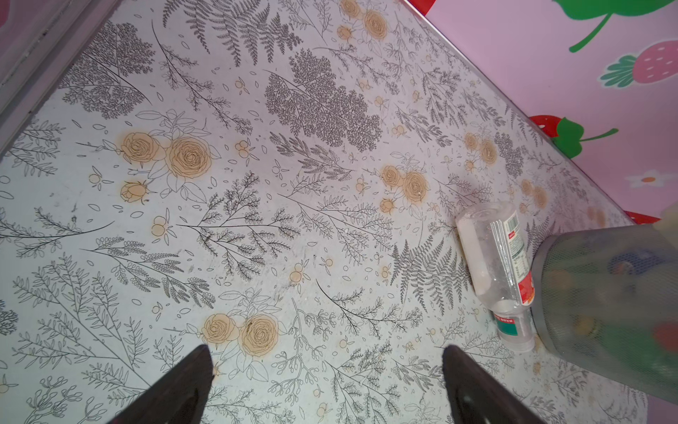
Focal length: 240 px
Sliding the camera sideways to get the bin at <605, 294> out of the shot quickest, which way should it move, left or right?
Left
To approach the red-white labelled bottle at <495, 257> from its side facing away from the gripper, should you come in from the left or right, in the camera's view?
Right
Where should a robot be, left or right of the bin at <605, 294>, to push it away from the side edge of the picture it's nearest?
Right
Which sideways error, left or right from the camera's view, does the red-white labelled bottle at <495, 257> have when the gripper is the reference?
Right
